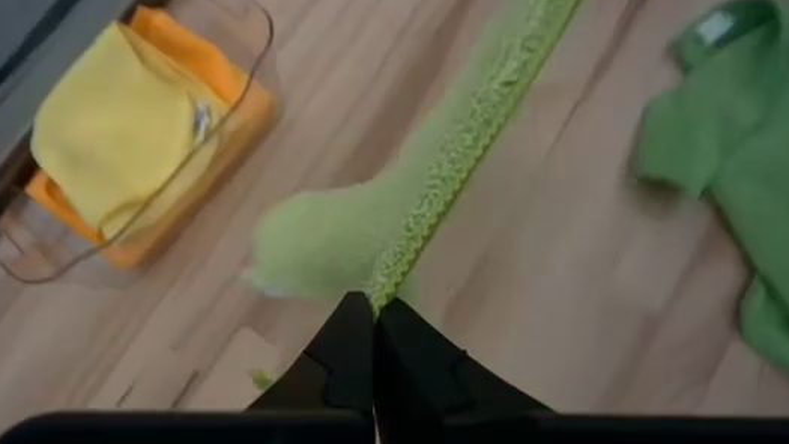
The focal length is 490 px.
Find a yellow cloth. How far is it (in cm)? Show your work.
Position in the image: (129, 112)
Endpoints: (62, 188), (173, 62)
Span in pixels = √((173 − 62)² + (188 − 62)²) = 168 px
True span ≈ 13.7 cm
Distance = focal length × true span ÷ span in pixels = 490 × 13.7 ÷ 168 = 40.0 cm
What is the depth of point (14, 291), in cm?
43.6
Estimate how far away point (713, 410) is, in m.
0.351
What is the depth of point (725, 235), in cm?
37.2
